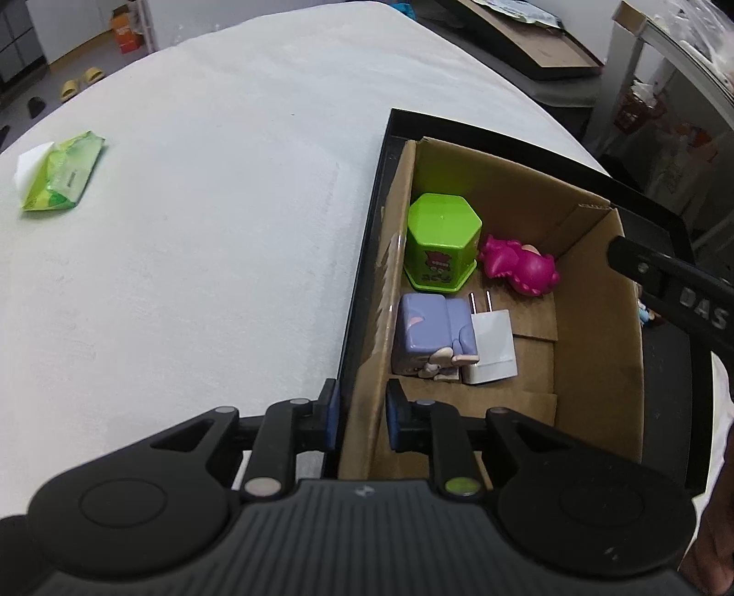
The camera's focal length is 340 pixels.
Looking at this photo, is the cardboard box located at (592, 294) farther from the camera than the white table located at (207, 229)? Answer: no
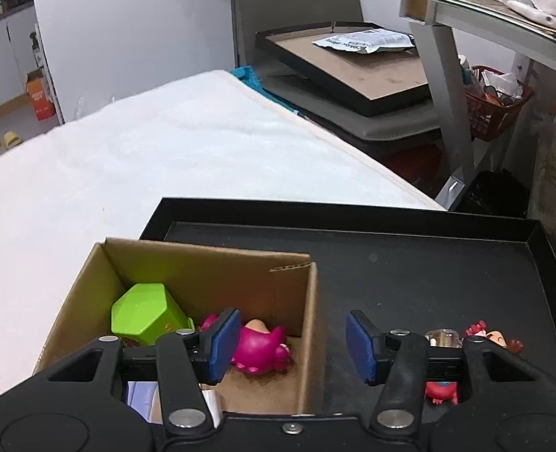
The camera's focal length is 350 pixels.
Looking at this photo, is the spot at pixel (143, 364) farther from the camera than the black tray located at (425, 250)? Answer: no
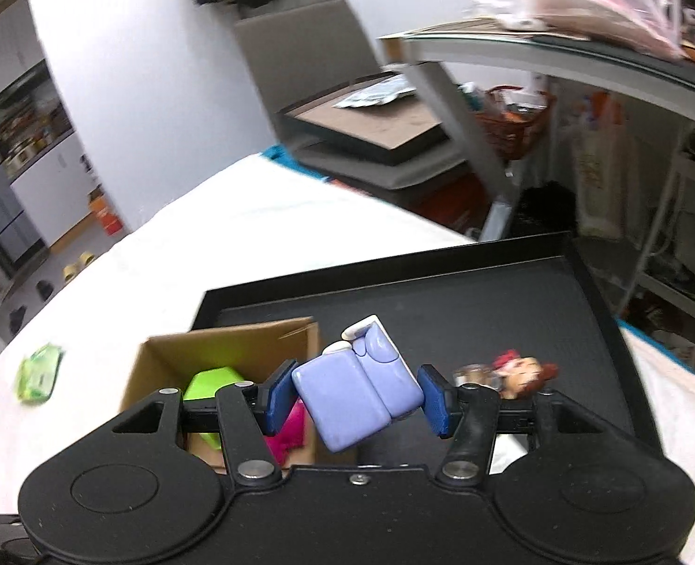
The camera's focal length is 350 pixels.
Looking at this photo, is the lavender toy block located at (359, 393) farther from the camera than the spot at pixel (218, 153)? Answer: no
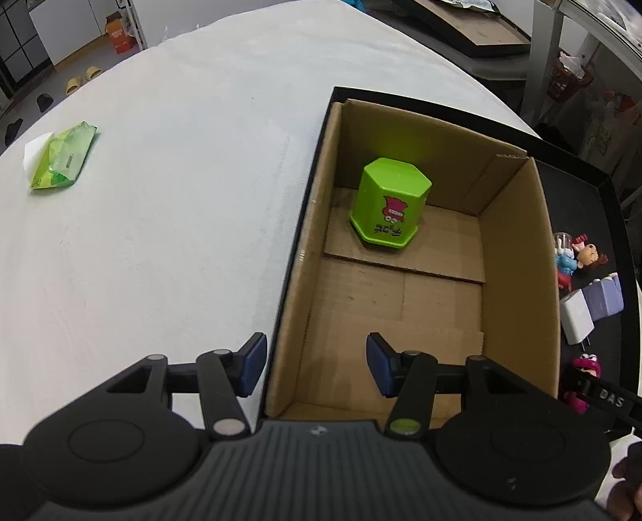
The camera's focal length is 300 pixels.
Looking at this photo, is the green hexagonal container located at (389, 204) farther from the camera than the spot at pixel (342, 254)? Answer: no
